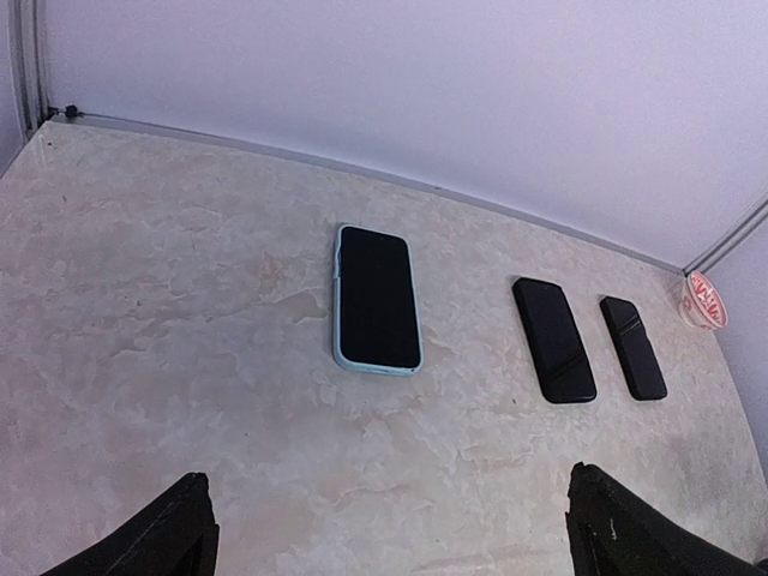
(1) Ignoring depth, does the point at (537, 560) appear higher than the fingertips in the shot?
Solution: no
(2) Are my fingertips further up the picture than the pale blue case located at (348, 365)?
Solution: no
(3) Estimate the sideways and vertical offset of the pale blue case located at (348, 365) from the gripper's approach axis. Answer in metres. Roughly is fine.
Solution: left by 0.03 metres, down by 0.11 metres
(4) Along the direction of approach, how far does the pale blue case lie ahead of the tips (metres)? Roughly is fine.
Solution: 0.21 metres
